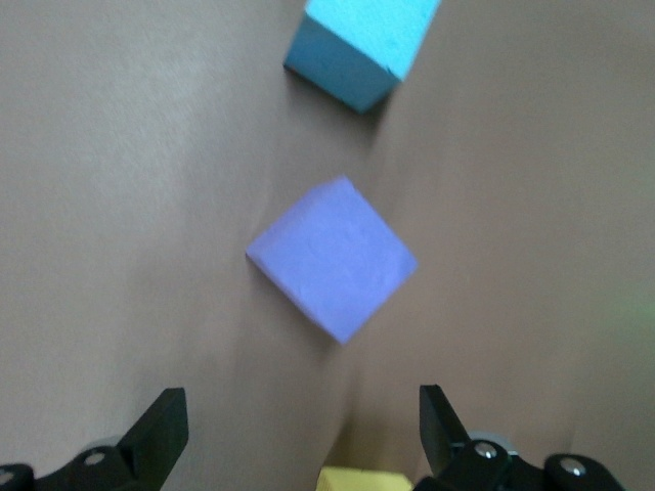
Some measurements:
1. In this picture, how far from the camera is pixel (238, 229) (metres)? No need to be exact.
The depth is 0.24 metres.
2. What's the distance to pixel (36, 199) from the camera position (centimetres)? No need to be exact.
Maybe 21 centimetres.
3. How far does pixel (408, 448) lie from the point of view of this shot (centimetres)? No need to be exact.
Estimated at 28 centimetres.
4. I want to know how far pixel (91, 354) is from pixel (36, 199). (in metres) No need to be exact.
Roughly 0.09 metres in a straight line.
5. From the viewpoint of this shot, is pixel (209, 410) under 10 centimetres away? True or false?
false
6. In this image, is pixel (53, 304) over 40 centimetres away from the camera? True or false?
false
